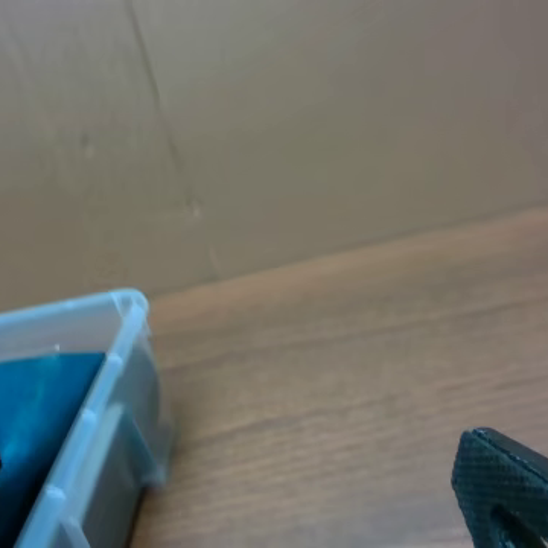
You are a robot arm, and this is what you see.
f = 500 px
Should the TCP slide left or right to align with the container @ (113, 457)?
left
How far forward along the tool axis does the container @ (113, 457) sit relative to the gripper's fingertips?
17.8 cm
